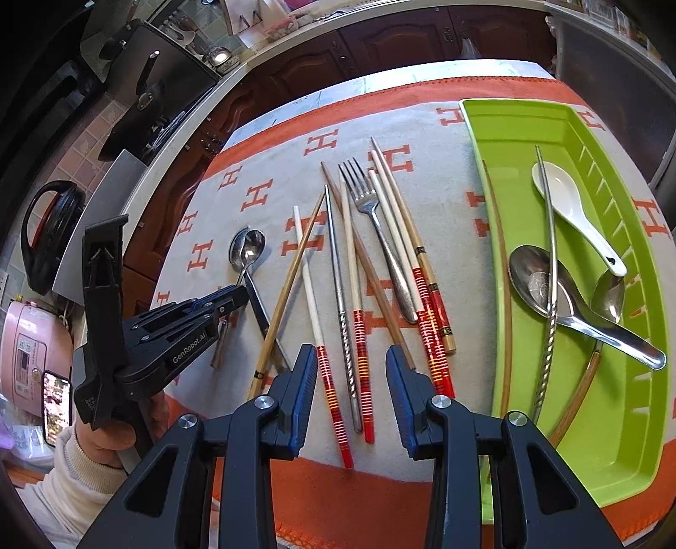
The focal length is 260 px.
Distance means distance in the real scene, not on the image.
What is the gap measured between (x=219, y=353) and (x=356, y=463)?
0.536 feet

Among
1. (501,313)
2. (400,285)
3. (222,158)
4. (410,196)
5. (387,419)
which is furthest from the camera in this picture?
(222,158)

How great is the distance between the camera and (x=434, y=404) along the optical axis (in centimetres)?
7.6

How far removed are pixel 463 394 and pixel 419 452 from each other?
8.8 centimetres

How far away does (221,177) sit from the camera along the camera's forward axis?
386mm

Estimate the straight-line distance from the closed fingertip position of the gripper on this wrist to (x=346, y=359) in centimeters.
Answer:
4.7

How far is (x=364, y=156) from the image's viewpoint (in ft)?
0.827

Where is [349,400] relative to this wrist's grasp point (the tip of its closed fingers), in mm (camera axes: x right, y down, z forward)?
(-2, 38, 36)

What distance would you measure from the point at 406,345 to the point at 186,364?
143 millimetres

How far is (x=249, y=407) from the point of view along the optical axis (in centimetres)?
7.4

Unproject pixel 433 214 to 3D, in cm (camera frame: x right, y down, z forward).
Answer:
(6.7, -6.0, 19.3)

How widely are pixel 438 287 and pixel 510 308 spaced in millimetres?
51

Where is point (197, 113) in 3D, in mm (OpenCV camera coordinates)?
(-404, -471, 477)

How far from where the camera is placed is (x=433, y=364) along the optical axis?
14.7 cm

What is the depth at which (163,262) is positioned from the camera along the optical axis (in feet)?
1.513

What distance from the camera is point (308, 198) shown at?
259 millimetres

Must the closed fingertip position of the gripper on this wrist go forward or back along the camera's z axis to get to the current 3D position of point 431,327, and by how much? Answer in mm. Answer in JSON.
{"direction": "forward", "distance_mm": 28}

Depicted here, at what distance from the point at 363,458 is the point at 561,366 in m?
0.141

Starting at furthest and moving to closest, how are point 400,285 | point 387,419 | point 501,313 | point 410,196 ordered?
1. point 410,196
2. point 400,285
3. point 387,419
4. point 501,313

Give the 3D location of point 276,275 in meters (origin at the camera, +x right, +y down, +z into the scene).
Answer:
(-0.068, -0.014, 0.235)

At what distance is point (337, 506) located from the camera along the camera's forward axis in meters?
0.135

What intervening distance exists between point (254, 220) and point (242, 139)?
297mm

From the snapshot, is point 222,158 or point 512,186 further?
point 222,158

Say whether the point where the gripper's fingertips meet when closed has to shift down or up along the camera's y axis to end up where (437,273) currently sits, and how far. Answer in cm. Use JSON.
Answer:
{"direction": "up", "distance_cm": 4.9}

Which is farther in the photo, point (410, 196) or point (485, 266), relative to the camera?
point (410, 196)

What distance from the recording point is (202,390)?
0.221 m

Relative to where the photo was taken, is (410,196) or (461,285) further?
(410,196)
